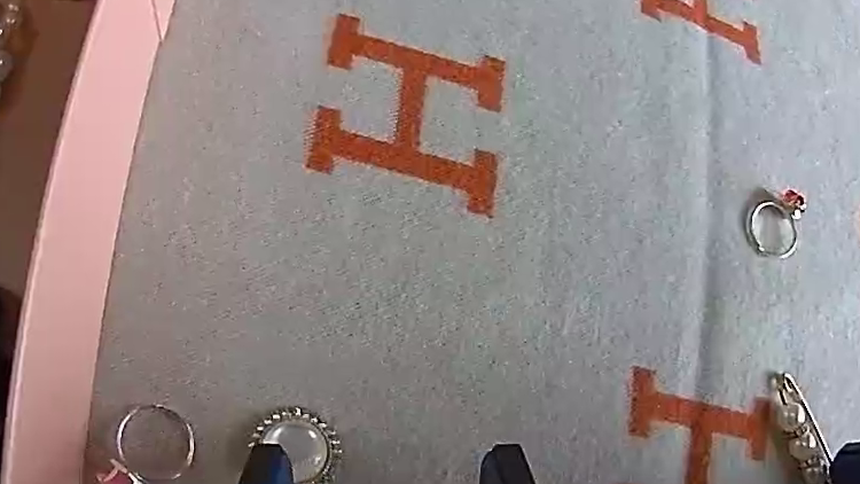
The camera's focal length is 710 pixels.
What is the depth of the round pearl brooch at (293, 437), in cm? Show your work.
Actual span ≈ 1.9 cm
Edges: (270, 412), (333, 479)
Apparent span = sqrt((333 - 270)^2 + (479 - 412)^2) = 92 px
Distance from the camera = focal length * actual span / apparent span = 710 * 1.9 / 92 = 14.7 cm
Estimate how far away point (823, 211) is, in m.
0.184
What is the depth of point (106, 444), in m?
0.141
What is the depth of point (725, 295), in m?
0.171
